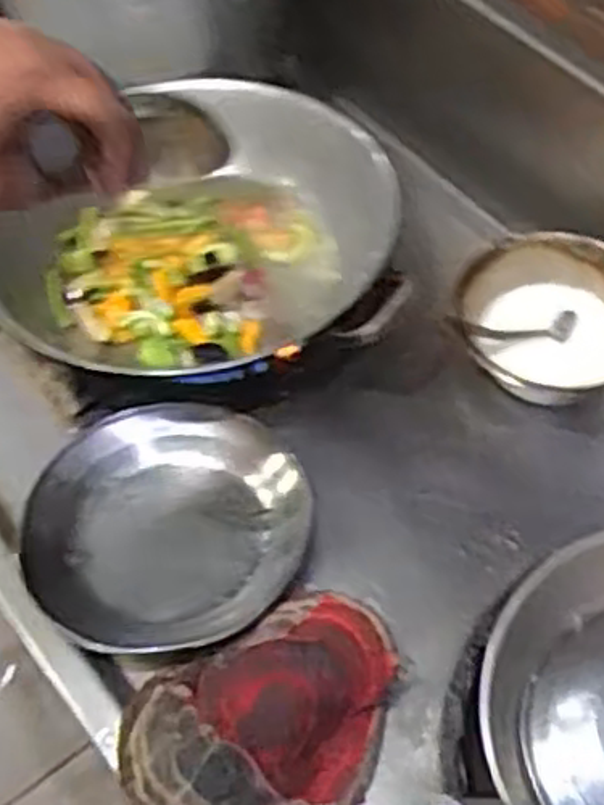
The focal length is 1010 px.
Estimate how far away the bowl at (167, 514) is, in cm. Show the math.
Edge pixels: (20, 525), (313, 525)
True span ≈ 23.2 cm
Apparent span = 313 - 20 = 293 px
Depth = focal length · true span / apparent span = 1010 · 23.2 / 293 = 80.0 cm
